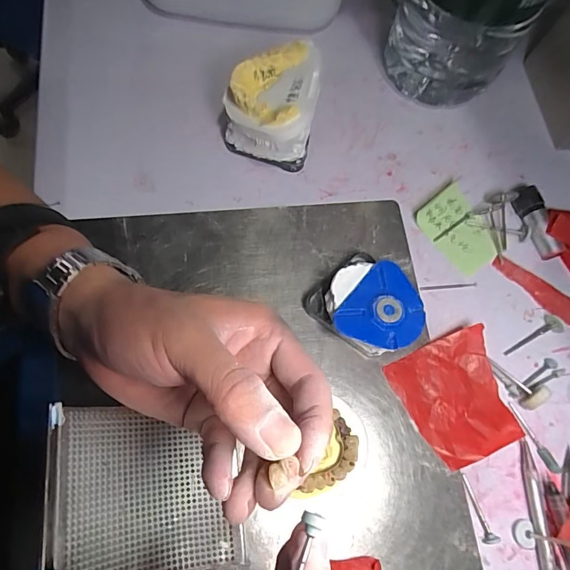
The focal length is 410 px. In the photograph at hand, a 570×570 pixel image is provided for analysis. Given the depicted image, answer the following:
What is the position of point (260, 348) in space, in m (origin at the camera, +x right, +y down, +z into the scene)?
(-0.012, 0.030, 0.189)

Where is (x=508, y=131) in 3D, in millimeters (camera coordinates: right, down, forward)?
(190, -129, 386)

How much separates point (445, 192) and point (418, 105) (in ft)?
0.310

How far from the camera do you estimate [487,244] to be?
35.2cm

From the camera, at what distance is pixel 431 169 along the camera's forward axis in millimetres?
371

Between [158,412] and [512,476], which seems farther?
[512,476]

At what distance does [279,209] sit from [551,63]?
301 millimetres

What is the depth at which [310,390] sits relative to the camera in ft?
0.557

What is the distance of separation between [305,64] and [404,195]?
0.127 meters

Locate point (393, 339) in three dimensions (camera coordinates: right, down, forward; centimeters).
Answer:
(7.1, 3.8, 28.1)

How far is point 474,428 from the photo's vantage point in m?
0.288

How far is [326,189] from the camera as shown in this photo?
0.351m

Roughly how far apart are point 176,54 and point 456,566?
0.468 m

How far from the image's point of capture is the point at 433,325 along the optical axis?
31.8 centimetres

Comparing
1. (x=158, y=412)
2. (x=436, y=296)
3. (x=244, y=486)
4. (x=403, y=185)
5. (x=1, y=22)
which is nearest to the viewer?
(x=244, y=486)

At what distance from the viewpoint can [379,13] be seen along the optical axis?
0.427 metres

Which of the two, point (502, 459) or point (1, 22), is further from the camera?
point (1, 22)

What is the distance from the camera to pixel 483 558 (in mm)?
263

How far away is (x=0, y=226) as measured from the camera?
22.7 centimetres

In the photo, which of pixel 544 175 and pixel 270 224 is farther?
pixel 544 175

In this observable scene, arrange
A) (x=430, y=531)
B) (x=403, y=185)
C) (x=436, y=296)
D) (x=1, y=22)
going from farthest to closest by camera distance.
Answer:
(x=1, y=22), (x=403, y=185), (x=436, y=296), (x=430, y=531)

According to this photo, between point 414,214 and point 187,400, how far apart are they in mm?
243

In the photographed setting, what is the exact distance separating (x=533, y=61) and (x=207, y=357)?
44.7 centimetres
